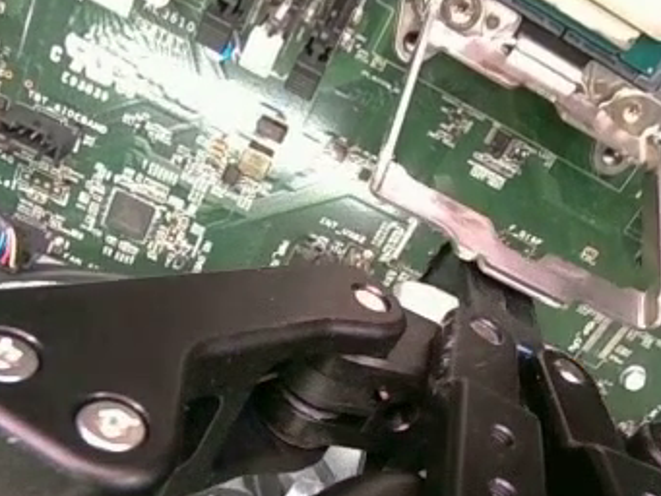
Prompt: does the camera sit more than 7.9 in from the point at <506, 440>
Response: No

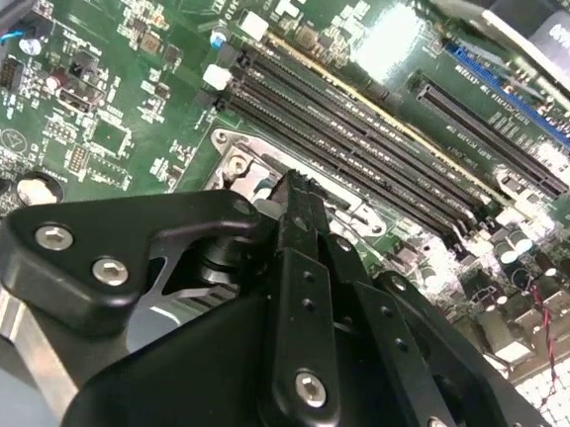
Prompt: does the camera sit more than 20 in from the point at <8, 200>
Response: No

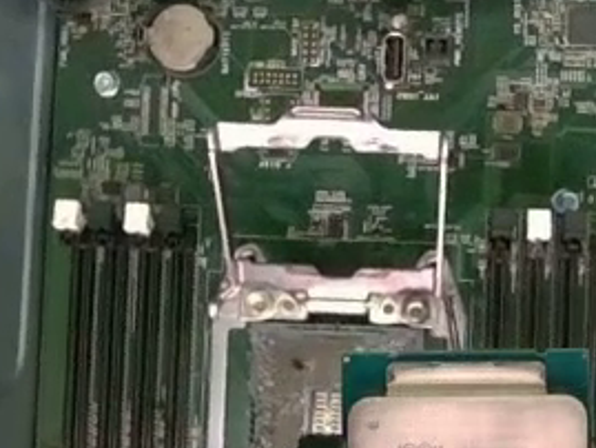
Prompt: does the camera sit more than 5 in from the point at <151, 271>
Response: Yes

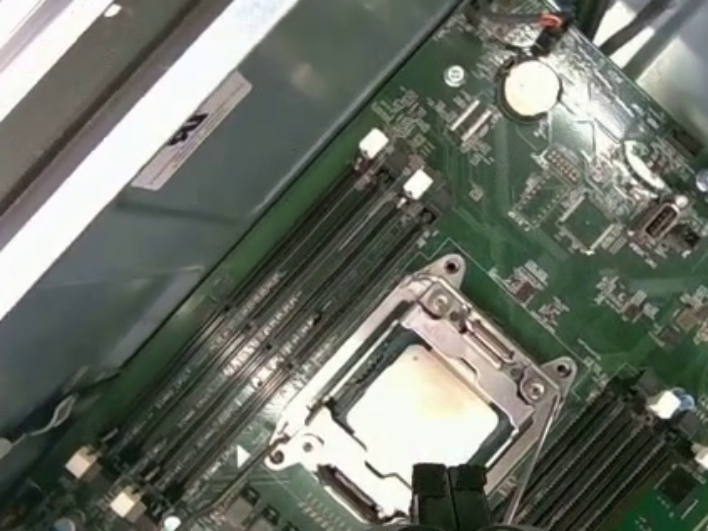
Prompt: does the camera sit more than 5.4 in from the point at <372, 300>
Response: Yes

